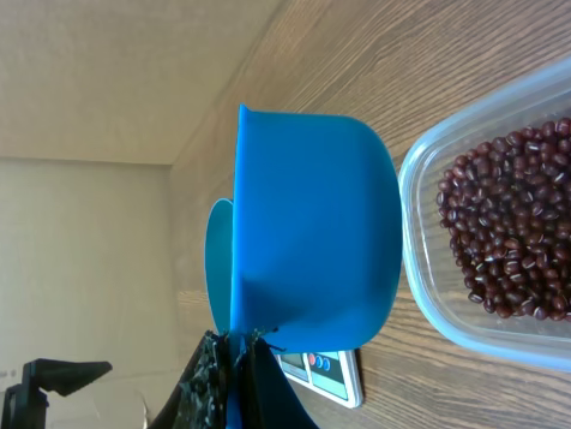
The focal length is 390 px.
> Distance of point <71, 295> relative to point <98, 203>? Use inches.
about 9.9 in
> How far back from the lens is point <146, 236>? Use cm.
about 108.8 cm
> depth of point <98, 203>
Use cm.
about 101.0 cm
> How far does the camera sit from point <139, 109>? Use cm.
about 75.0 cm
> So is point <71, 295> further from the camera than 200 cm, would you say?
no
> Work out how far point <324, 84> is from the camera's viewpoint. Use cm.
about 42.4 cm
